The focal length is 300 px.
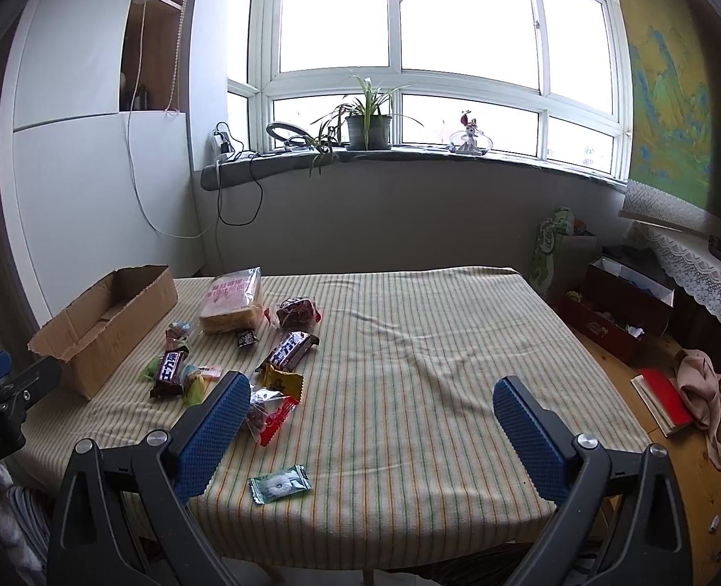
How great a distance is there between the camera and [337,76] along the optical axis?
124.2 cm

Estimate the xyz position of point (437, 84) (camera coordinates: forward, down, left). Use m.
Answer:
(1.246, -1.088, -0.395)

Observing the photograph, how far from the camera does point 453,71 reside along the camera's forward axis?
1230 millimetres

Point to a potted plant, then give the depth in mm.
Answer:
[368,126], 747 mm

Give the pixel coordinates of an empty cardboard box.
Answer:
(101, 325)

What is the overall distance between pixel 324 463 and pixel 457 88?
1.684 m

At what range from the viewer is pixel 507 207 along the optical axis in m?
0.816

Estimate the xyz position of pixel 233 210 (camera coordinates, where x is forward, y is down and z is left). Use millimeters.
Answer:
(835, -252, 391)

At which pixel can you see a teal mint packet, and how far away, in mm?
[279,483], 188 mm

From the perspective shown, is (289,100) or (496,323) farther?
(289,100)

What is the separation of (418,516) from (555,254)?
0.865 meters

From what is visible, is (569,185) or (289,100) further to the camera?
(289,100)

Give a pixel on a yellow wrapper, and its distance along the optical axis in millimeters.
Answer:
(283,381), 272 millimeters

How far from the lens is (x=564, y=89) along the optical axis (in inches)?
46.08

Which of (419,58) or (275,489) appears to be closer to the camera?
(275,489)

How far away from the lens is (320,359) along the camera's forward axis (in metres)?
0.327

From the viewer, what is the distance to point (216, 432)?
7.8cm

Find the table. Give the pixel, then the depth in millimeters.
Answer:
[441, 354], 325 millimeters

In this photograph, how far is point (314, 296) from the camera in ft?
1.477

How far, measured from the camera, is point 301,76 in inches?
48.55

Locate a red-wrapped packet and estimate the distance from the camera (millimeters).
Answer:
(269, 412), 235 millimeters

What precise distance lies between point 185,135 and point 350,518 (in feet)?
3.274

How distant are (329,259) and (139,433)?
0.741 m
